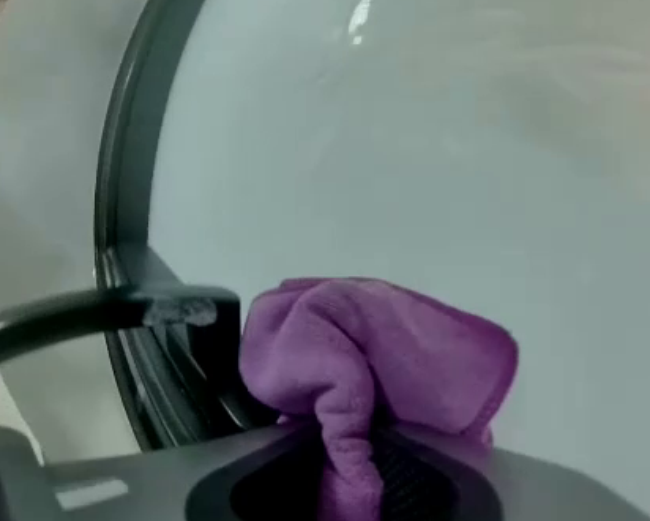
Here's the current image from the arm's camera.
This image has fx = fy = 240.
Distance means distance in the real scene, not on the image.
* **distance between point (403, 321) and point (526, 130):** 3.7 in
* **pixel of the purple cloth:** (381, 351)
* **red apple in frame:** no
